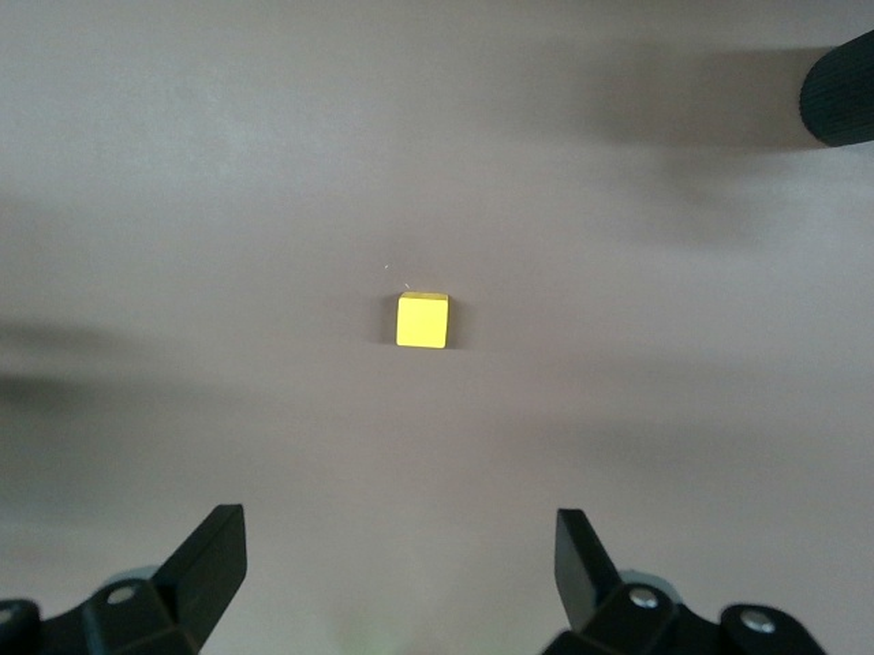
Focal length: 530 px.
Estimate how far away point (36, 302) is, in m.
0.591
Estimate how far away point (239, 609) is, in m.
0.668
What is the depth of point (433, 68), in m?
0.531
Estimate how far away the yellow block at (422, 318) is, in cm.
54.0
